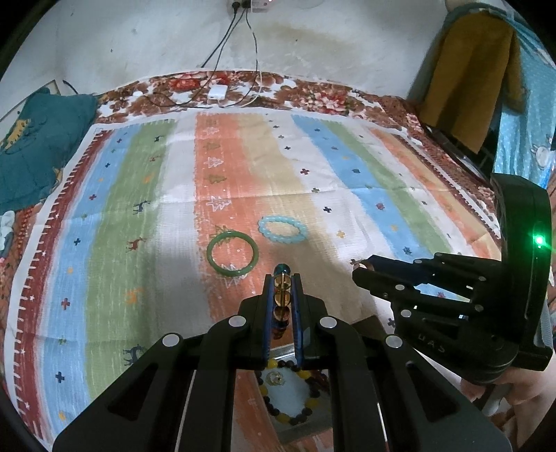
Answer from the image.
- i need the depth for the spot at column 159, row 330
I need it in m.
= 0.200
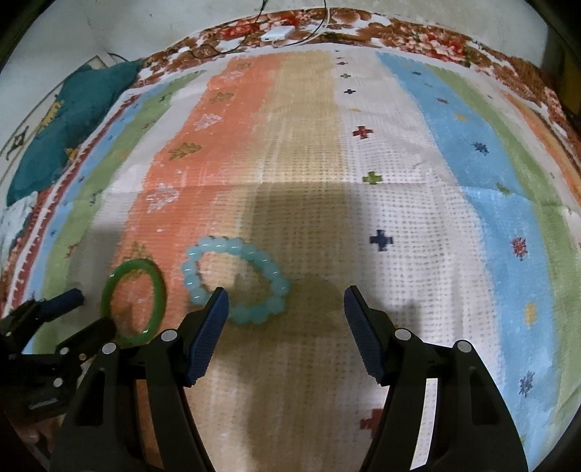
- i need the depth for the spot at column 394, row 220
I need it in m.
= 0.142
